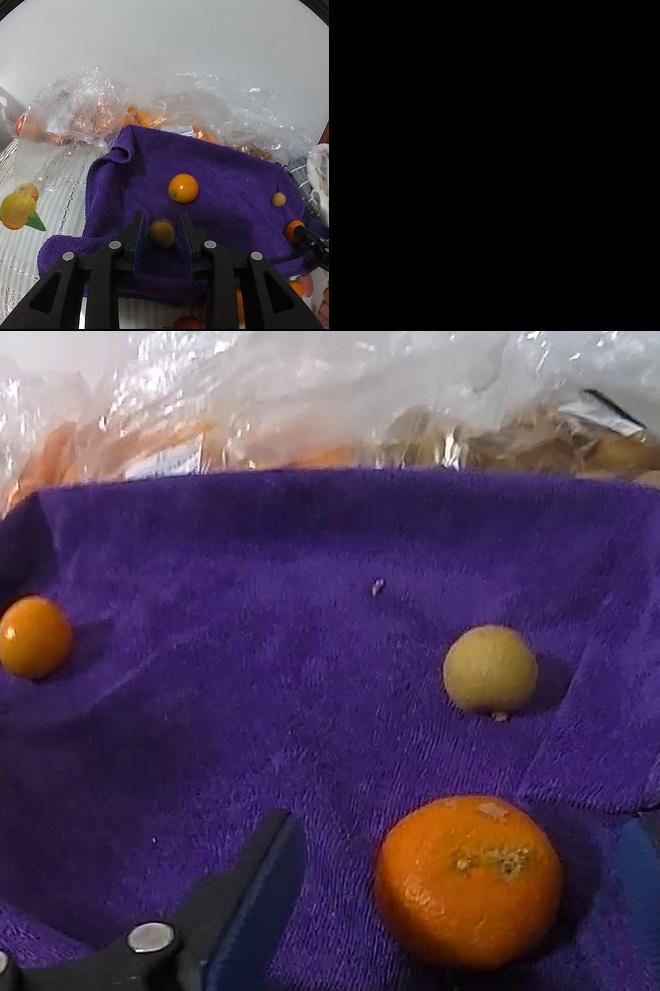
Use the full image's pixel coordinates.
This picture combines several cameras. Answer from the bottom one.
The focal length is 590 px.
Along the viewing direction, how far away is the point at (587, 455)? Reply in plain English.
Along the camera's viewing axis, the point at (587, 455) is 23 centimeters out.

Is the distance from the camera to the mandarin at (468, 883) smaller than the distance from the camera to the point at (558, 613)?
yes

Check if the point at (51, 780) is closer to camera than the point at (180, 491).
yes

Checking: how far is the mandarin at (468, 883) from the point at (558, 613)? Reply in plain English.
From the mandarin at (468, 883) to the point at (558, 613) it is 12 centimeters.

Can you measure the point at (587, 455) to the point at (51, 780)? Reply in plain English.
The distance of the point at (587, 455) from the point at (51, 780) is about 25 centimeters.

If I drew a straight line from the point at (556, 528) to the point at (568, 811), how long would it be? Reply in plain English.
In the real scene, the point at (556, 528) and the point at (568, 811) are separated by 11 centimeters, point to point.

